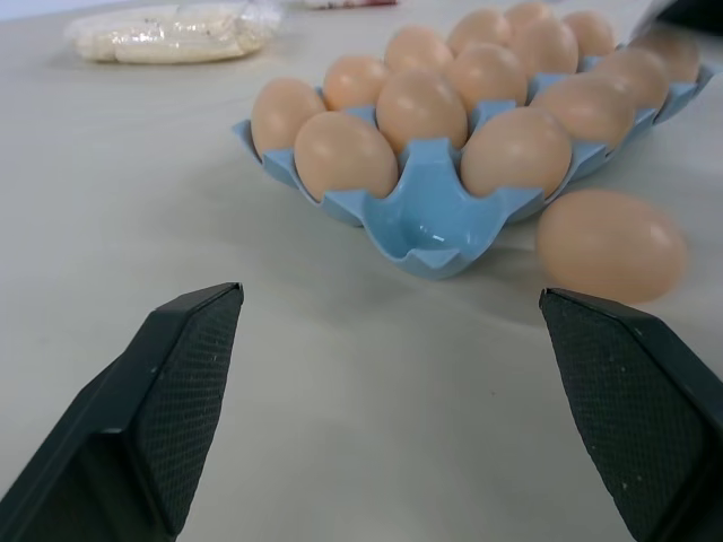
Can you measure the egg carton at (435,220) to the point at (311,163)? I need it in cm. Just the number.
5.6
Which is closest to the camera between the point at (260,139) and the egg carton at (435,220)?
egg carton at (435,220)
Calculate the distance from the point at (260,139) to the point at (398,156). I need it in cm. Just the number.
6.7
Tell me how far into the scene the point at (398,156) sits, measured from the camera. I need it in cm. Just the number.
20.3
